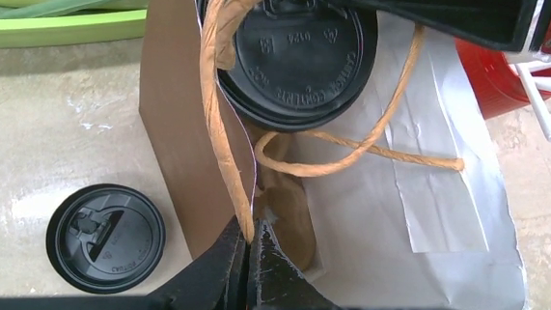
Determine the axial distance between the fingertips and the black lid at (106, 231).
0.09 meters
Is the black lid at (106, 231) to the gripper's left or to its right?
Left
